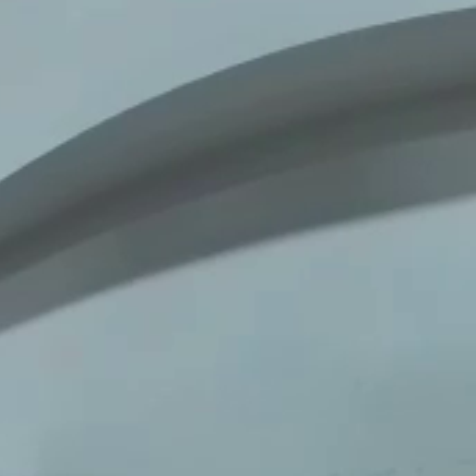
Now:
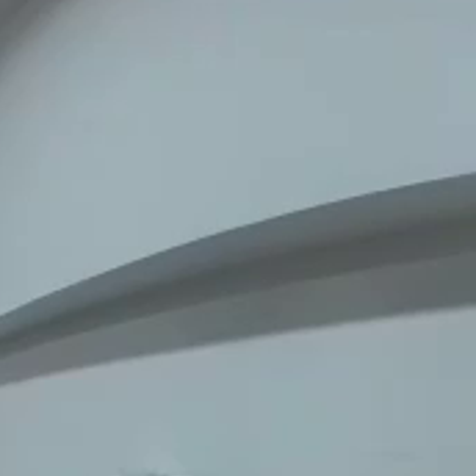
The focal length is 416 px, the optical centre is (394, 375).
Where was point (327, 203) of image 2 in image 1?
[128, 110]
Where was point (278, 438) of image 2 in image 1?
[123, 420]
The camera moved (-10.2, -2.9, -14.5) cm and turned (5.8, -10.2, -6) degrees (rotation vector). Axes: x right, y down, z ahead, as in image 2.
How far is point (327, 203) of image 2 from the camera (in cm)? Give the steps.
Same point in image 1: (128, 110)
Lens distortion: too large to triangulate
Depth: about 62.1 cm
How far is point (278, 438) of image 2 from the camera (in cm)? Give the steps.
Same point in image 1: (123, 420)
Lens distortion: too large to triangulate
Depth: about 80.7 cm
